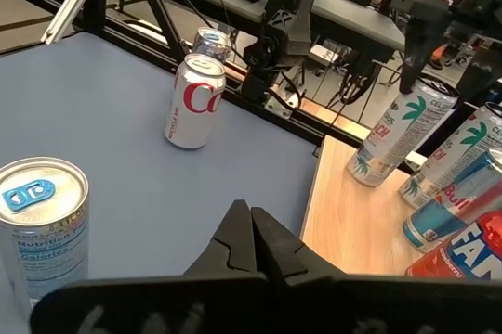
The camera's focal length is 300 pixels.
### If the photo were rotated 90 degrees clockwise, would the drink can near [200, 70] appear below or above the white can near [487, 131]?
Above

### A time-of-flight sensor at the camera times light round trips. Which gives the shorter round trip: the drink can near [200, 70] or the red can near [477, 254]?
The red can

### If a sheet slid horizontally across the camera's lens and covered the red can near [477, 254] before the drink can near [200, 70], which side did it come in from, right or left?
Right

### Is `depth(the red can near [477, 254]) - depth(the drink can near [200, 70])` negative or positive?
Negative

